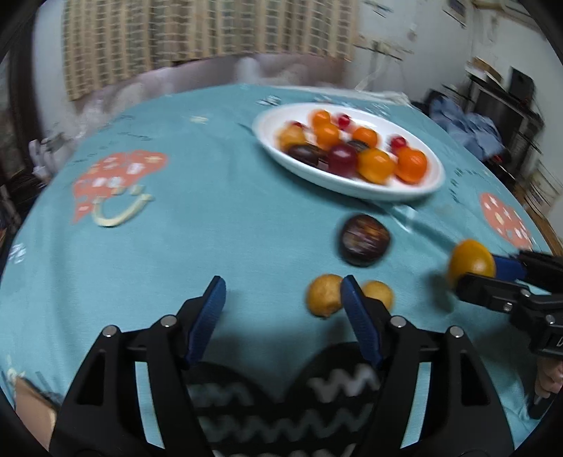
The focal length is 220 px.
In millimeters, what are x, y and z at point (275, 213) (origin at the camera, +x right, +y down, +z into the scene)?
(-5, -8, 189)

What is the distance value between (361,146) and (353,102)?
35.5cm

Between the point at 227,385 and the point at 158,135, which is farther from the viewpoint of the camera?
the point at 158,135

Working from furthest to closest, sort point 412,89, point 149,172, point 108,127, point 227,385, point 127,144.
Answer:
point 412,89
point 108,127
point 127,144
point 149,172
point 227,385

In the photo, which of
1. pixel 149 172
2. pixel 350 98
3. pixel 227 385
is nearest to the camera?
pixel 227 385

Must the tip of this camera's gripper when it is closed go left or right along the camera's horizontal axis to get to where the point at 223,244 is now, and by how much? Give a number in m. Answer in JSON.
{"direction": "left", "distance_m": 0.045}

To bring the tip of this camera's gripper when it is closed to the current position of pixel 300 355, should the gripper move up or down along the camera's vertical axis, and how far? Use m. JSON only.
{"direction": "down", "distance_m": 0.045}

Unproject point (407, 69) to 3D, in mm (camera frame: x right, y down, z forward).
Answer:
(772, -939, 893)

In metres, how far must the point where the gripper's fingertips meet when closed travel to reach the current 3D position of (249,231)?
0.058

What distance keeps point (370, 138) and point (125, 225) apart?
299 millimetres

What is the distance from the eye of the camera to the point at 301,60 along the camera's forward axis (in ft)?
2.797

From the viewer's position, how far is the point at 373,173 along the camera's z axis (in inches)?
8.17

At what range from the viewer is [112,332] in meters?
0.057

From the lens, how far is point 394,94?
542 mm

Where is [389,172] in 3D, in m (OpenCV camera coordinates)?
(0.114, -0.054, 0.205)

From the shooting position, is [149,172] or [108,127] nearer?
[149,172]

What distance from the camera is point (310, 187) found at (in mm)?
217

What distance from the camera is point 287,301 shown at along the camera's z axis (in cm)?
13.7

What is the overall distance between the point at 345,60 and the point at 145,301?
1.255 m

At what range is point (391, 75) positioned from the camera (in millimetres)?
929

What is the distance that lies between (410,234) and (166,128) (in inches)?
15.00

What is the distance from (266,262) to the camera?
157 millimetres

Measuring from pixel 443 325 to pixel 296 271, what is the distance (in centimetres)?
12.7

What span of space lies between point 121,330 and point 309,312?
0.438 ft

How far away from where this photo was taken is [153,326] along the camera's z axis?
0.066m

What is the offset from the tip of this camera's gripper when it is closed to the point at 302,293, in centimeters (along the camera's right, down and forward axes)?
(1.4, 1.3, 1.1)

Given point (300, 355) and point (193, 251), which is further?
point (193, 251)
